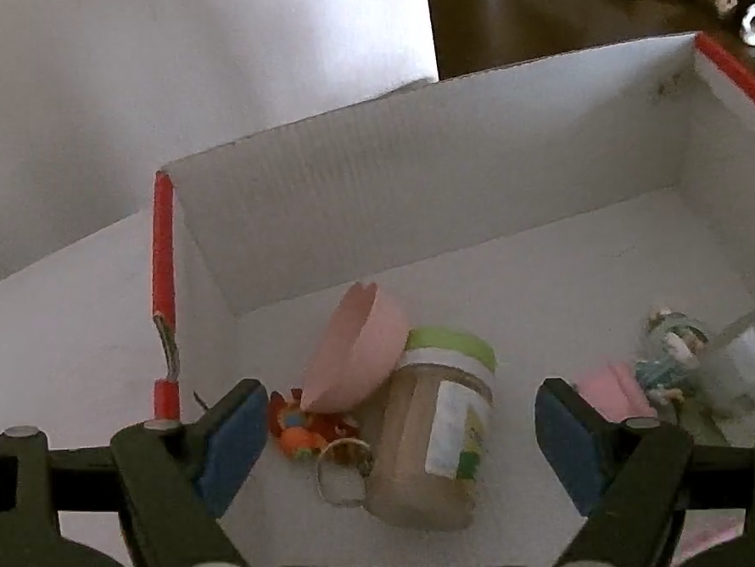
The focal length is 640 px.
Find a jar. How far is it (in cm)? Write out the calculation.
Position in the image: (440, 395)
Opposite edges: (382, 419), (484, 437)
Size in the image = √((484 - 382)² + (437 - 419)²) = 104 px
Physical size ≈ 4.0 cm
Depth = focal length × physical size / size in the image = 640 × 4.0 / 104 = 24.6 cm
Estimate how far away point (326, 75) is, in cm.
115.7
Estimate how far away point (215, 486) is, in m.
0.105
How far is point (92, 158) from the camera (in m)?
0.997
